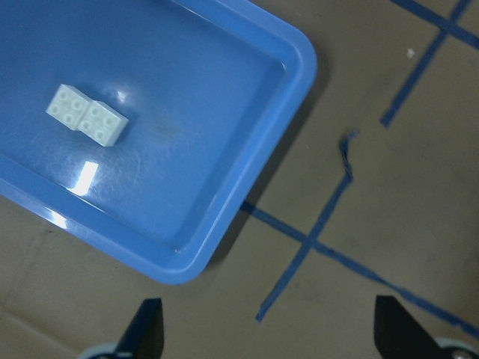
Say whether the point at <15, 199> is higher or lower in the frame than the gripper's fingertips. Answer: Higher.
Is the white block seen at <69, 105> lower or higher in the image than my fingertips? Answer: Higher.
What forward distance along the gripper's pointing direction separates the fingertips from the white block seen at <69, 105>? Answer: 0.180 m.
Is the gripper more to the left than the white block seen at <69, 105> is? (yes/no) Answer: No.
